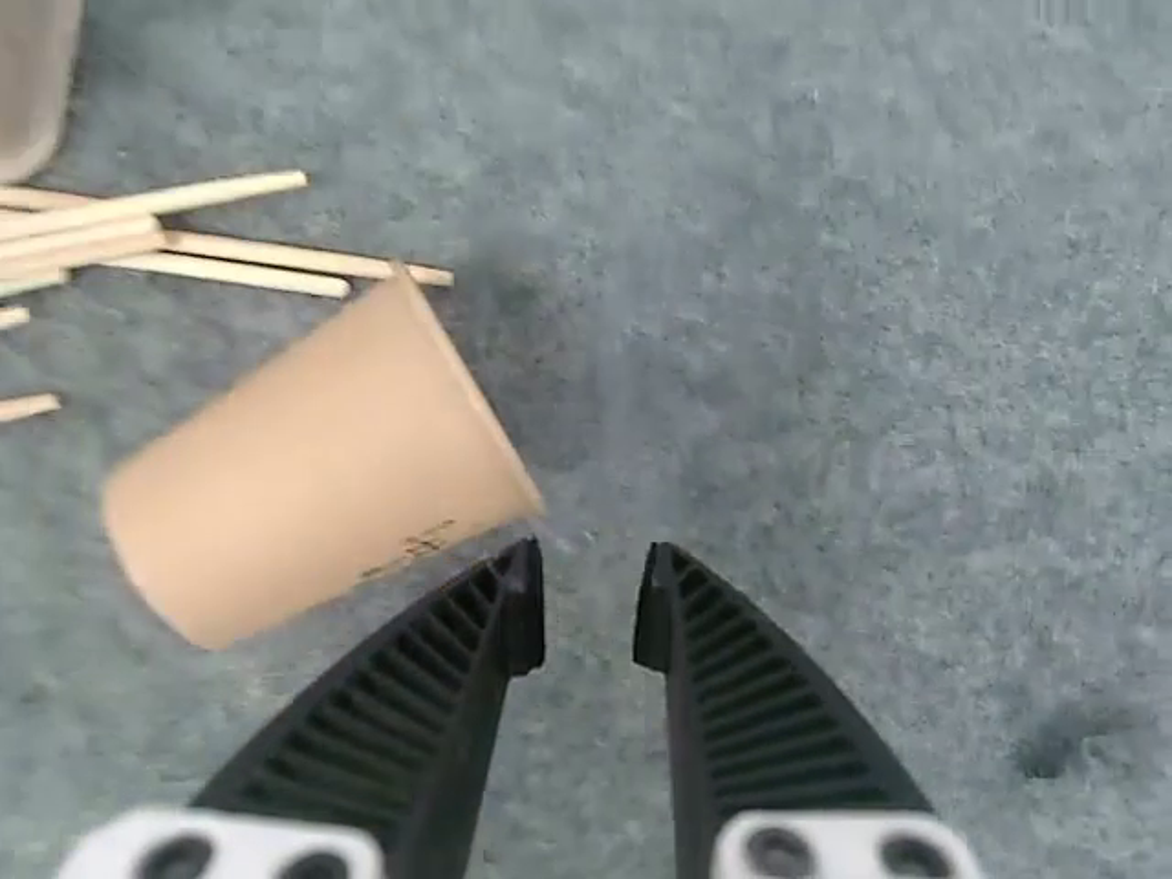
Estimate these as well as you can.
**How wide is the paper cup seen at (x=359, y=456), so I know how far to open the claw (millimetres)? No need to be exact. Leave out the unit.**
54

**Tell me the actual length of the paper cup seen at (x=359, y=456). Measure in millimetres. No need to be exact. Leave out the unit.**
87

**Which is further off, the paper cup seen at (x=359, y=456) or the wooden chopstick seen at (x=209, y=193)?**
wooden chopstick

**Calculate the distance from the paper cup seen at (x=359, y=456) to the wooden chopstick seen at (x=209, y=193). Measure in millimetres. No need to be exact. Leave out the unit.**
110

